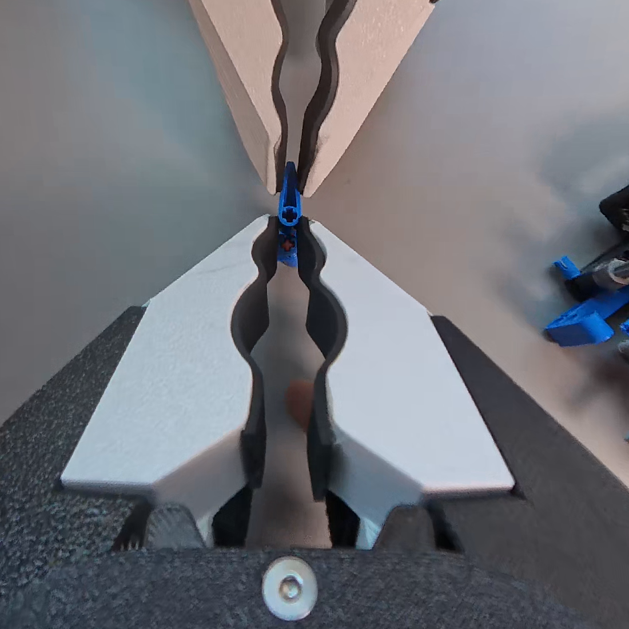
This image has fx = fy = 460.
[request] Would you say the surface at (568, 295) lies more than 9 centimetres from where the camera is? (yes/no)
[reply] Yes
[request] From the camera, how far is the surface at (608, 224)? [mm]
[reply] Depth: 171 millimetres.
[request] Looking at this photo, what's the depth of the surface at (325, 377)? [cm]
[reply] Its depth is about 8.2 centimetres.
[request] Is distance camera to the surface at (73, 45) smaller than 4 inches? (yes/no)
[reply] No
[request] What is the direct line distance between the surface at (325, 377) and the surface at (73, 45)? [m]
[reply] Around 0.178 metres, point to point.
